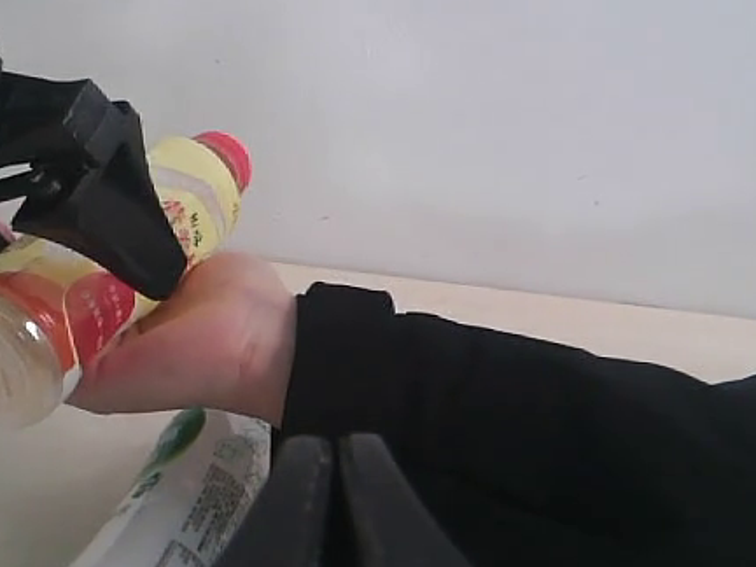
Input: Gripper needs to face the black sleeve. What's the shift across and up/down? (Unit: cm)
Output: Right by 12.7 centimeters, down by 11.4 centimeters
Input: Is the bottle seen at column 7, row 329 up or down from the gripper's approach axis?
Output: Down
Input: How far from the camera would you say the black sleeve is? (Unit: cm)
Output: Roughly 29.8 centimeters
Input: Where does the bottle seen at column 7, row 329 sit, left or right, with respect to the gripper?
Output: Left
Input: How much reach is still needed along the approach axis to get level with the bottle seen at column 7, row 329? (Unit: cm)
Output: Roughly 14.5 centimeters
